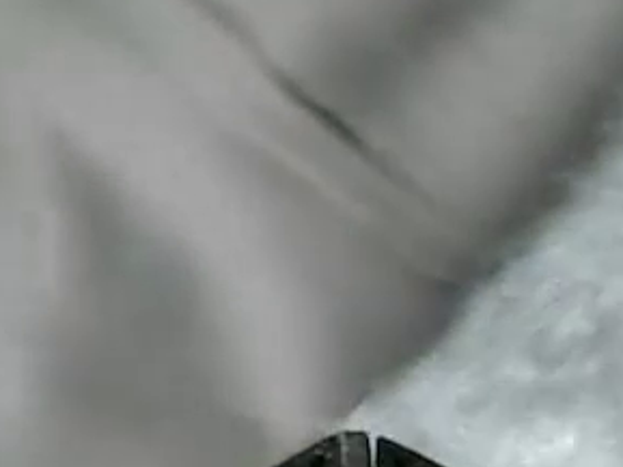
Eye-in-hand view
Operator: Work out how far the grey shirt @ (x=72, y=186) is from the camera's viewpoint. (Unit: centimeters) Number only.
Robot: 12.5
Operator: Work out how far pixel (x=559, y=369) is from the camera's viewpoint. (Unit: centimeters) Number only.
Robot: 12.5
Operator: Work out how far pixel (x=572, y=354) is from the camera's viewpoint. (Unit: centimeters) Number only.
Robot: 12.4
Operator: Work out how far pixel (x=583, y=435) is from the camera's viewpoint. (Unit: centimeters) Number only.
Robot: 12.7
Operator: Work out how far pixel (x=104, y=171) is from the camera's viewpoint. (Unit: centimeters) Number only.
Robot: 12.4
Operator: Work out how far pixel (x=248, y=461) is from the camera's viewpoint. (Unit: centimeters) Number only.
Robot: 12.9
